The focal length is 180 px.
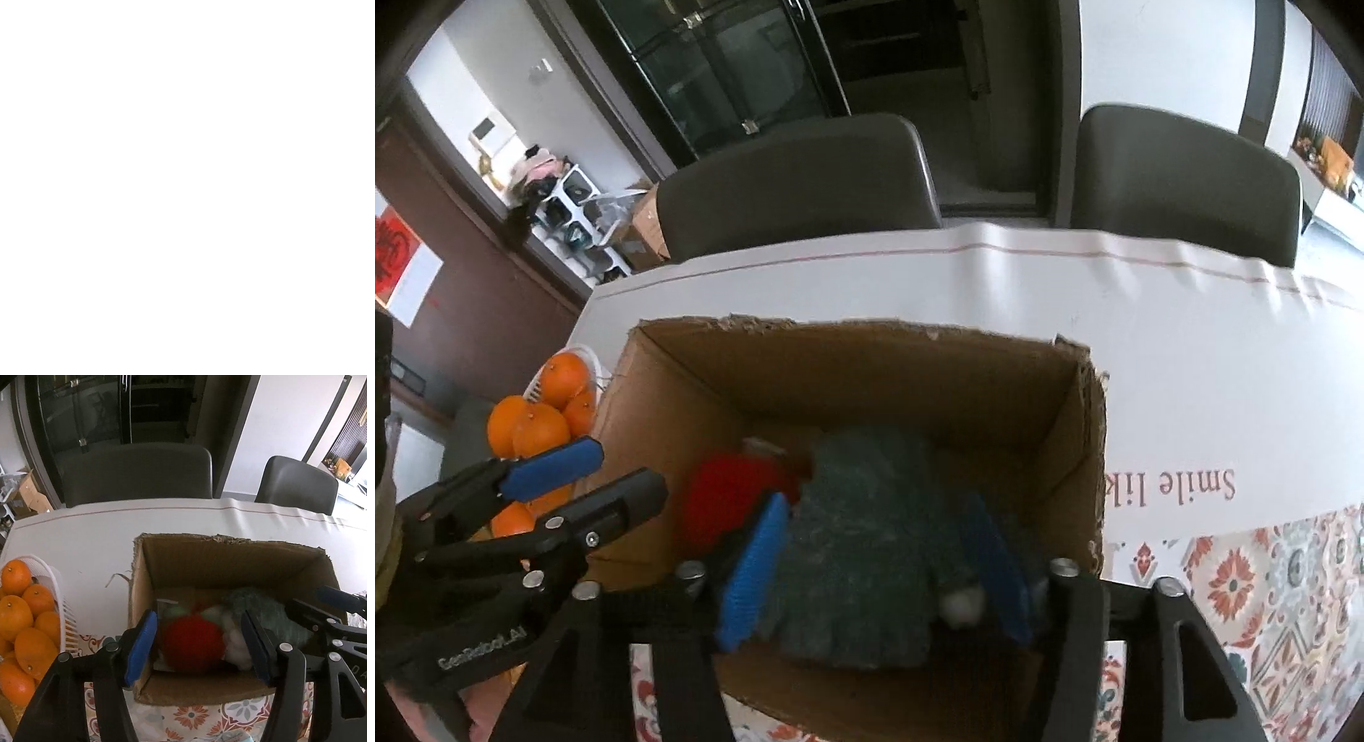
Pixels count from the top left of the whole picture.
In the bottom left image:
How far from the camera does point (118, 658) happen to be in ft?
0.235

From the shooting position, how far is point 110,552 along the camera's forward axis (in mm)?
321

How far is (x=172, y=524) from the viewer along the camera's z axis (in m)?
0.365

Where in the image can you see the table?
(85, 545)

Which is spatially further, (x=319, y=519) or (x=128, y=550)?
(x=319, y=519)

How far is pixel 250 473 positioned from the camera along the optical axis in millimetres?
1231

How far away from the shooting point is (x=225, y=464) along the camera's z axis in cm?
115.5

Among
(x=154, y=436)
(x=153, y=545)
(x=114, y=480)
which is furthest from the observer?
(x=154, y=436)

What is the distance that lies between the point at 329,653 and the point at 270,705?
262 mm

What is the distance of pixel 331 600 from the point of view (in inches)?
5.34

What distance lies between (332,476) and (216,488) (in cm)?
102.5

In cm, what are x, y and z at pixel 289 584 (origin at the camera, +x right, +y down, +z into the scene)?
(17.3, 4.1, 25.2)

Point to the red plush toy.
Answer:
[192,643]

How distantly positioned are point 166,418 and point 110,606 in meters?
2.961

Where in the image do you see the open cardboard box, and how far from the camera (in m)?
(224,559), 0.198 m

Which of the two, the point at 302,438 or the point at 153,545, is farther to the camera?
the point at 302,438

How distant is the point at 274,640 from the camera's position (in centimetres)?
7.7

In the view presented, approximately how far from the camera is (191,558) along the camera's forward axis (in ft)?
0.639

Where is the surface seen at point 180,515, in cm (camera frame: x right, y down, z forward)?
(-0.7, -9.4, 37.8)

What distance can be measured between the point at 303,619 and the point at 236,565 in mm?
112
